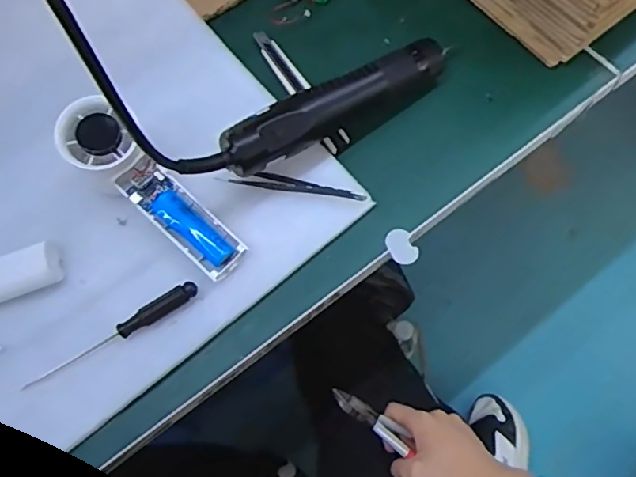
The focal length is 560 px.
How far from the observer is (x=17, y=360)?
1.319 ft

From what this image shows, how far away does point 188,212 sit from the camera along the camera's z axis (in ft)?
1.340

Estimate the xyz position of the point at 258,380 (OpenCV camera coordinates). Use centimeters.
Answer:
(-11.3, 26.9, 106.1)

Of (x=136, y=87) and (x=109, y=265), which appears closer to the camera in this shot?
(x=109, y=265)

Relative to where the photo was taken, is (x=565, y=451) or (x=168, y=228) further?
(x=565, y=451)

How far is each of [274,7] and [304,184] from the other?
190mm

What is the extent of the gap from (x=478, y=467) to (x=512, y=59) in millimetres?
355

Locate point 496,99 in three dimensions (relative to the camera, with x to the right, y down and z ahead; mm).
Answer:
(151, -117, 470)

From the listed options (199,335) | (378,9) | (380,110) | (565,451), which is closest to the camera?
(199,335)

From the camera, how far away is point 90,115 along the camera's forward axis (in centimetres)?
40.7

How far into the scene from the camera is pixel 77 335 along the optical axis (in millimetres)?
402

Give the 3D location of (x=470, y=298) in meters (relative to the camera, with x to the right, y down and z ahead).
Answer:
(0.321, 0.126, 1.168)

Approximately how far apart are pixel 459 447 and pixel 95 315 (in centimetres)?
32.3

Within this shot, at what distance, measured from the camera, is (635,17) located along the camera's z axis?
0.493m

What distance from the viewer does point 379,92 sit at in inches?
17.41

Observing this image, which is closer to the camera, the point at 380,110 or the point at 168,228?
the point at 168,228

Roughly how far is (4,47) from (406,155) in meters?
0.368

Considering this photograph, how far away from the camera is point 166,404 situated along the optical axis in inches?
15.20

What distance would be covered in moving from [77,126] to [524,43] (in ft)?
1.219

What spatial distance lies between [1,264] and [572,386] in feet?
3.382

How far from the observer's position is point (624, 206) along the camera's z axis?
1187mm

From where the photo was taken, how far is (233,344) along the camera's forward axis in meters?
0.401

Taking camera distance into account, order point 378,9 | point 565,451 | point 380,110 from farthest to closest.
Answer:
point 565,451 → point 378,9 → point 380,110
